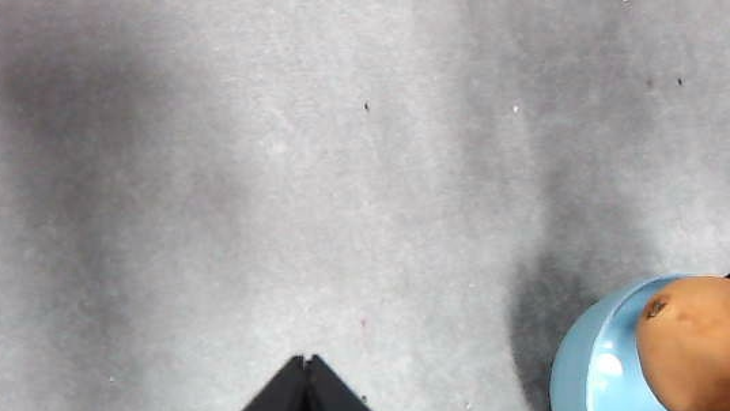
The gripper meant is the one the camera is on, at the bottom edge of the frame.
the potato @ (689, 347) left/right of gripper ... right
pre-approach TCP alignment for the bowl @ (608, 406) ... right by 164 mm, then down by 126 mm
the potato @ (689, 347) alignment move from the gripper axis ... right by 160 mm, then down by 58 mm
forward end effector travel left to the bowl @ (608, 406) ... 182 mm
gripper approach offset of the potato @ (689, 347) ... 125 mm
